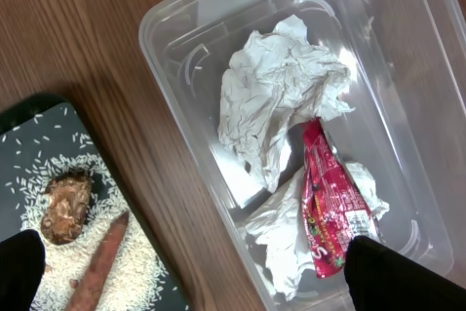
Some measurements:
[INFO] the red wrapper at <334, 208> horizontal side vs hand: Right
[INFO] TCP to the red wrapper at <334, 208> along tool axis: 0.15 meters
